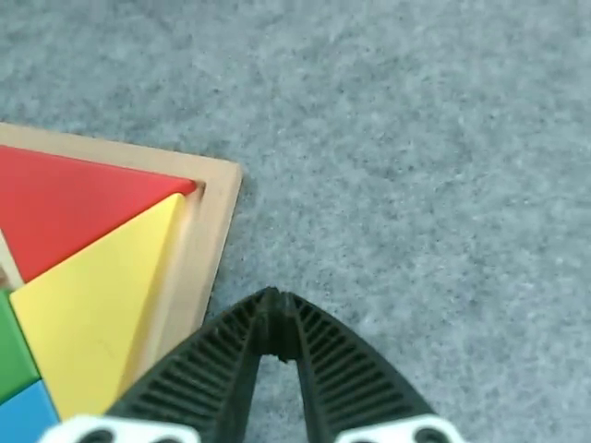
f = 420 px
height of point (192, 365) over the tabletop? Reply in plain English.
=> It's 0.053 m up.
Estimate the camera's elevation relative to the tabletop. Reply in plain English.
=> It's 0.147 m up.
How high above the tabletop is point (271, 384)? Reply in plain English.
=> It's 0.000 m up.
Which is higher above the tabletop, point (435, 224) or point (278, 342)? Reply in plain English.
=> Point (278, 342) is higher.
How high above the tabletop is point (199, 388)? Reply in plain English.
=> It's 0.057 m up.
